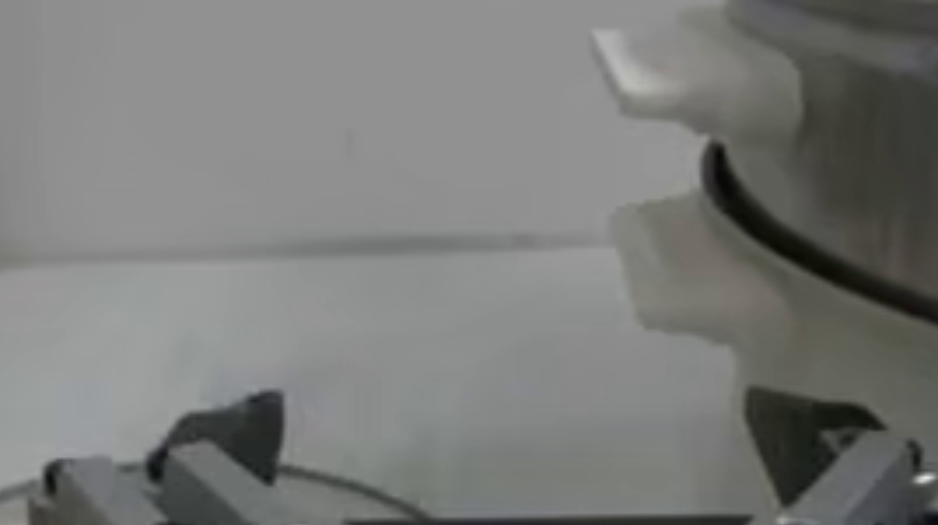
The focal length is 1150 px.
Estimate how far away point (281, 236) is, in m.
0.70
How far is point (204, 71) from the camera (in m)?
0.67
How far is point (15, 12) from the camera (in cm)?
66.6
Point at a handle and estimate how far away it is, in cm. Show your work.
Position in the image: (694, 75)
Edges: (603, 75), (796, 75)
Span in the image = 796 - 603 = 193 px
Actual span ≈ 5.0 cm
Depth = focal length × actual span / span in the image = 1150 × 5.0 / 193 = 29.8 cm
